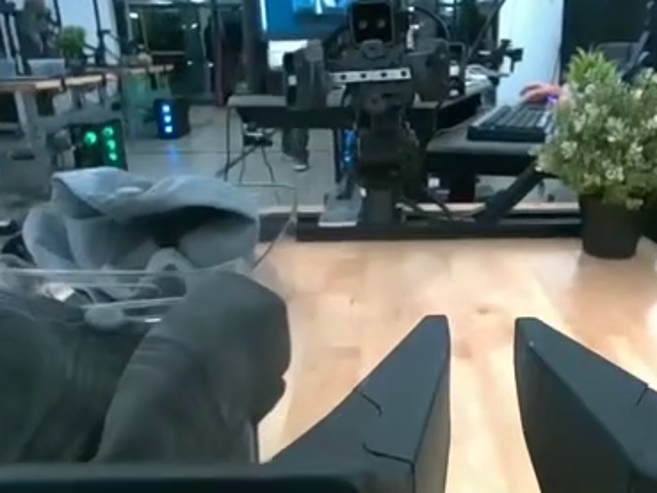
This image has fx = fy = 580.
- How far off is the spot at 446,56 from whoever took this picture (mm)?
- 555 millimeters
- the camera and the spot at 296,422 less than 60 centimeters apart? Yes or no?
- yes
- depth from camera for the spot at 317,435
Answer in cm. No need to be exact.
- 7 centimeters
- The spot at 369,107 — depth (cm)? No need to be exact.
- 60 centimeters
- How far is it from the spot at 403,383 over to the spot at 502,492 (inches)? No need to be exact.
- 12 inches
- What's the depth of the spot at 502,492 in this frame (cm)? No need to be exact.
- 33 centimeters
